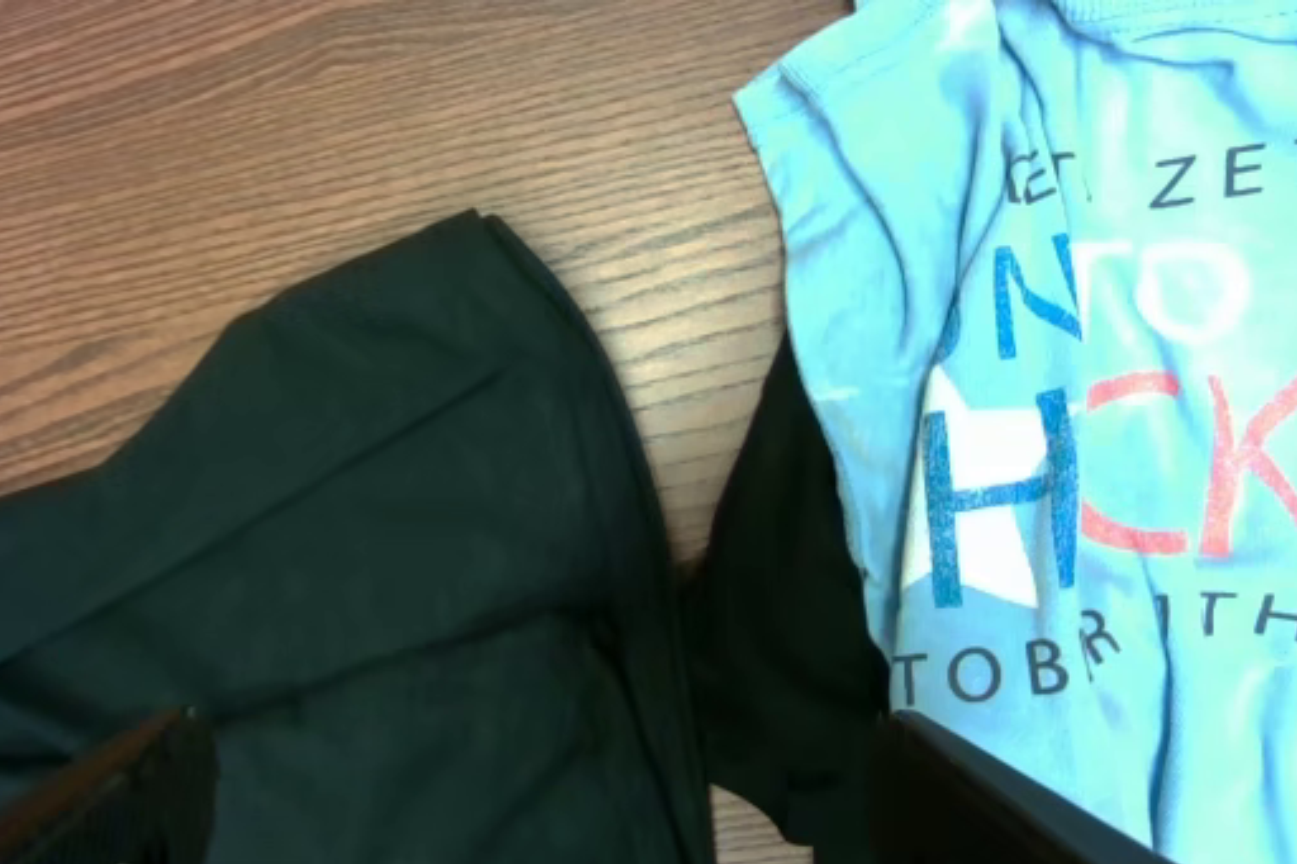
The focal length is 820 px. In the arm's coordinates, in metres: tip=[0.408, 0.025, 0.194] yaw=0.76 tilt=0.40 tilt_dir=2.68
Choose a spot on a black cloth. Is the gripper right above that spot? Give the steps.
Black cloth: pixel (350, 566)
Going straight down, the gripper lands at: (618, 527)
Gap right in the image ~ -0.097 m
Gap up in the image ~ -0.018 m
Image right, in the arm's axes = (cos(yaw), sin(yaw)) = (cos(0.76), sin(0.76)) = (0.725, 0.689)
Image up, in the arm's axes = (-sin(yaw), cos(yaw)) = (-0.689, 0.725)
Move = gap right * image right + gap up * image up = -0.097 * (0.725, 0.689) + (-0.018) * (-0.689, 0.725) = (-0.058, -0.080) m
Target = tip + move = (0.408, 0.025) + (-0.058, -0.080) = (0.350, -0.055) m
Length of the move = sqrt((-0.058)**2 + (-0.080)**2) = 0.099 m
Lined up (within 0.02 m)? 0.099 >= 0.02, so no
